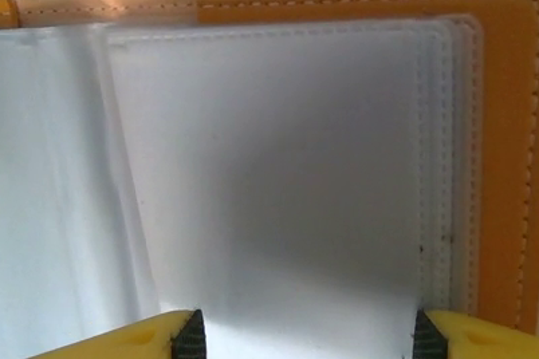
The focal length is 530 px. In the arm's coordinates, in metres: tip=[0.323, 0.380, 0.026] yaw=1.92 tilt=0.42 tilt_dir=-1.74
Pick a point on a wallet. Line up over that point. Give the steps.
Wallet: at (309, 164)
Where the gripper would land: (323, 315)
Gap right in the picture ≈ -0.003 m
Gap up in the picture ≈ 0.030 m
Picture right, in the arm's axes = (cos(yaw), sin(yaw)) = (cos(1.92), sin(1.92)) = (-0.342, 0.940)
Picture up, in the arm's axes = (-sin(yaw), cos(yaw)) = (-0.940, -0.342)
Move = gap right * picture right + gap up * picture up = -0.003 * (-0.342, 0.940) + 0.030 * (-0.940, -0.342) = (-0.027, -0.013) m
New position = tip + move = (0.323, 0.380) + (-0.027, -0.013) = (0.296, 0.367) m
Distance to move = sqrt((-0.027)^2 + (-0.013)^2) = 0.030 m
Already lined up (within 0.02 m)? 0.030 >= 0.02, so no
